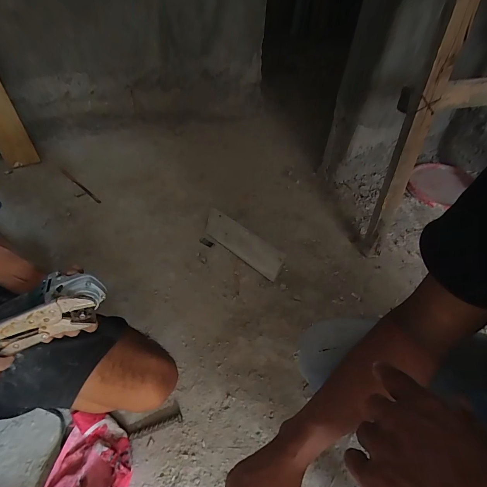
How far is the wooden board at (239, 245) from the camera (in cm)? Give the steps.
Endpoints: (207, 219), (280, 270)
Actual span ≈ 29.6 cm
Span in the image = √((280 - 207)² + (270 - 219)²) = 89 px
Focal length ≈ 290 px
Distance from the camera = focal length · actual span / span in the image = 290 · 29.6 / 89 = 96.4 cm
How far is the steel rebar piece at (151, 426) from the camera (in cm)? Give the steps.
Endpoints: (129, 437), (182, 415)
Actual span ≈ 12.2 cm
Span in the image = √((182 - 129)² + (437 - 415)²) = 57 px
Distance from the camera = focal length · actual span / span in the image = 290 · 12.2 / 57 = 62.1 cm
